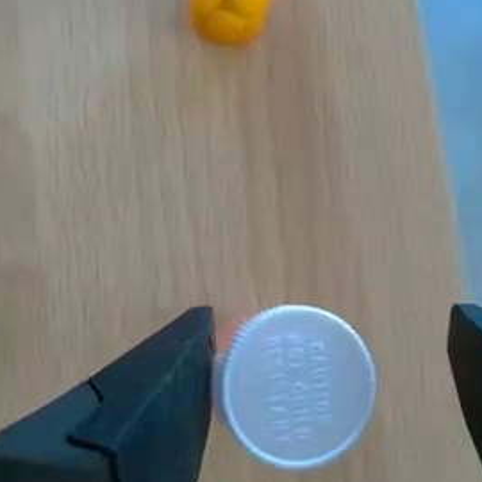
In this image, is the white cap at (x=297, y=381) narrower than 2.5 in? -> yep
